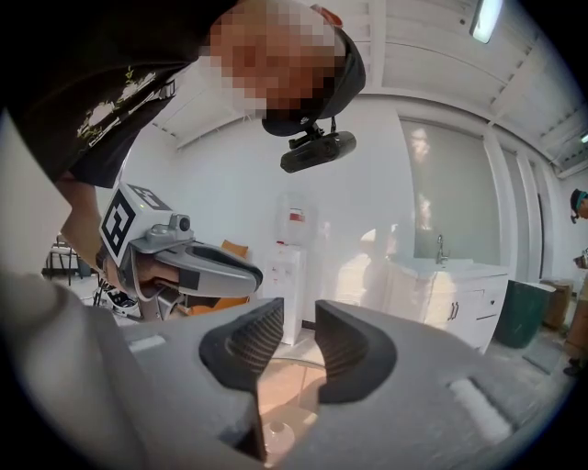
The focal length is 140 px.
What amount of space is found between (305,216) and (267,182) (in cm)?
71.0

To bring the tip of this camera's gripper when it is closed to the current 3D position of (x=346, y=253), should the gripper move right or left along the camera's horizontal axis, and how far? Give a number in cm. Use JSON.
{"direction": "right", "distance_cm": 49.6}

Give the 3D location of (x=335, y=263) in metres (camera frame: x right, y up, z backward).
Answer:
(0.389, -0.331, -1.297)

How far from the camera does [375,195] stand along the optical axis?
122.7cm

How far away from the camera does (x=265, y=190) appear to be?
1604 mm

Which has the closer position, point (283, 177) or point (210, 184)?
point (283, 177)

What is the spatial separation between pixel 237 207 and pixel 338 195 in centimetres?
126.2

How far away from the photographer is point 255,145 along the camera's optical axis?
68.13 inches

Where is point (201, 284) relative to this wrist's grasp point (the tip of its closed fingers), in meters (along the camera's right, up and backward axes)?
(-0.083, 0.001, -0.005)

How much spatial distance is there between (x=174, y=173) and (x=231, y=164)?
2.02m

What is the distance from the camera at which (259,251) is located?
1.56m

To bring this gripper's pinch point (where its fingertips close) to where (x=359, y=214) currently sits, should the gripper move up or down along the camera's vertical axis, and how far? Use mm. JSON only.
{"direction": "up", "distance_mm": 207}

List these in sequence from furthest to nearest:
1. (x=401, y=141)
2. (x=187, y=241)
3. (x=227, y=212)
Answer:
(x=227, y=212), (x=401, y=141), (x=187, y=241)

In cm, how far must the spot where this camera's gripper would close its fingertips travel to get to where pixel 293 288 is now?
107.0

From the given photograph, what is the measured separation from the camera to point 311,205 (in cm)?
141.6

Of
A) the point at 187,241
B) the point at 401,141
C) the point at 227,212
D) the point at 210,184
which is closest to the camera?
the point at 187,241

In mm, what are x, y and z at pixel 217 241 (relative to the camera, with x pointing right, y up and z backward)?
(-1117, -167, -1792)

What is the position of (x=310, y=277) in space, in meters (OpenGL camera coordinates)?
(0.143, -0.489, -1.363)

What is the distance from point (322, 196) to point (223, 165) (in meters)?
1.63

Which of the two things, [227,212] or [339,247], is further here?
[227,212]

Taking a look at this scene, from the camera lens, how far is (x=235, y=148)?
1.85 meters

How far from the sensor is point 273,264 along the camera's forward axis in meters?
1.13

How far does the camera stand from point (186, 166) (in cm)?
228.5

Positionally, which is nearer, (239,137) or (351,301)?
(351,301)

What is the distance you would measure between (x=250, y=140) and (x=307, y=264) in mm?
1897

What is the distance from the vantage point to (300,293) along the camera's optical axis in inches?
47.65

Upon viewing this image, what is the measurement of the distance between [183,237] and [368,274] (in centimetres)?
139.9
